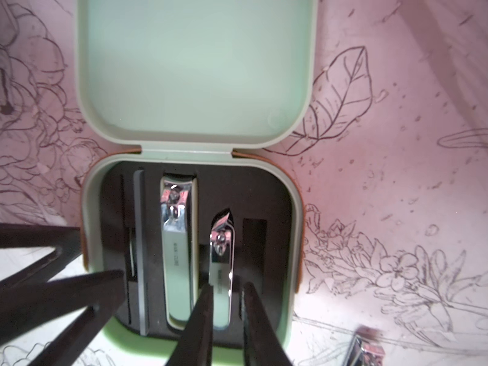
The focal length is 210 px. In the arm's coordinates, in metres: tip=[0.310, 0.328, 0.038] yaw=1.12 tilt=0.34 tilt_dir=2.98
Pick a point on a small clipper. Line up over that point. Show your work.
Small clipper: pixel (223, 225)
Spot straight below the gripper: (231, 279)
Error right in the picture: about -0.005 m
Error up in the picture: about 0.028 m
Picture right, in the arm's axes = (cos(yaw), sin(yaw)) = (cos(1.12), sin(1.12)) = (0.436, 0.900)
Picture up, in the arm's axes = (-sin(yaw), cos(yaw)) = (-0.900, 0.436)
Move = error right * picture right + error up * picture up = -0.005 * (0.436, 0.900) + 0.028 * (-0.900, 0.436) = (-0.027, 0.008) m
Goal = tip + move = (0.310, 0.328) + (-0.027, 0.008) = (0.283, 0.336) m
Length of the move = sqrt((-0.027)^2 + 0.008^2) = 0.028 m
Lined up before the move (within 0.02 m)? 0.028 >= 0.02, so no
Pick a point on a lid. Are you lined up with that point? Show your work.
Lid: pixel (196, 71)
Spot straight below the gripper: (231, 279)
Error right in the picture: about -0.018 m
Error up in the picture: about 0.098 m
Picture right, in the arm's axes = (cos(yaw), sin(yaw)) = (cos(1.12), sin(1.12)) = (0.436, 0.900)
Picture up, in the arm's axes = (-sin(yaw), cos(yaw)) = (-0.900, 0.436)
Move = error right * picture right + error up * picture up = -0.018 * (0.436, 0.900) + 0.098 * (-0.900, 0.436) = (-0.096, 0.027) m
Goal = tip + move = (0.310, 0.328) + (-0.096, 0.027) = (0.214, 0.355) m
Length of the move = sqrt((-0.096)^2 + 0.027^2) = 0.100 m
Lined up (within 0.02 m)? 0.100 >= 0.02, so no
